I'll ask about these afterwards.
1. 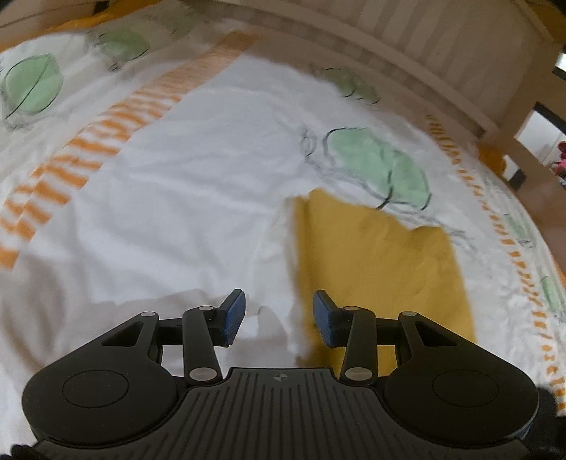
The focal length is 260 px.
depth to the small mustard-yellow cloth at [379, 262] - 27.4 cm.
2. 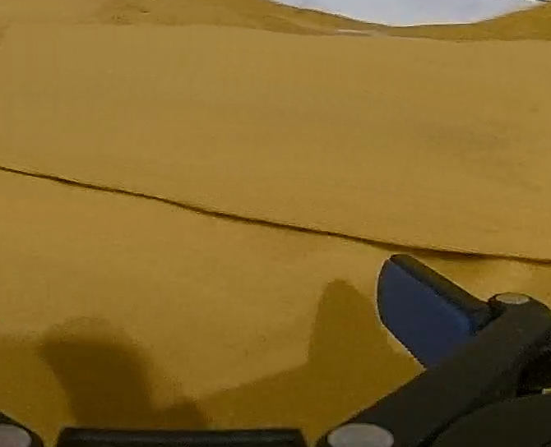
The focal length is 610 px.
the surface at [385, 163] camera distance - 20.0 cm.
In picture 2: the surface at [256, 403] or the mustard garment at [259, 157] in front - The surface at [256, 403].
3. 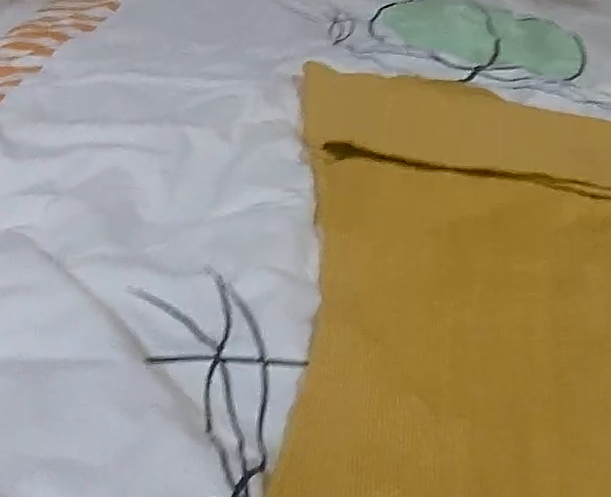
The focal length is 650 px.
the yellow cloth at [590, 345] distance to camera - 27.0 cm.
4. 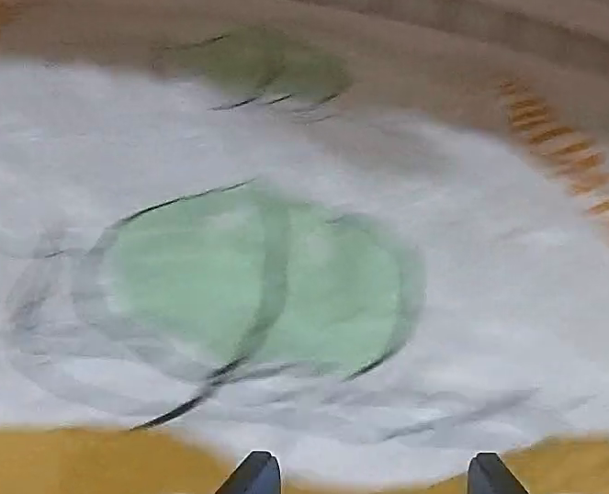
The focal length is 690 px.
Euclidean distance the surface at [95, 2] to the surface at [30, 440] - 93.9 cm.
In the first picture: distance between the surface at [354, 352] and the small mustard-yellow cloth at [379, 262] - 22.2 cm.
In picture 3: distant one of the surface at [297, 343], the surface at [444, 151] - The surface at [444, 151].
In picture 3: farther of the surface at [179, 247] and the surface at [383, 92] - The surface at [383, 92].
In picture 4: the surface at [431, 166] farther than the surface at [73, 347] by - 38.0 cm.
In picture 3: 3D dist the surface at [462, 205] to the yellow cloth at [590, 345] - 11.9 cm.
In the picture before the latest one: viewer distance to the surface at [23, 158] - 37.0 cm.
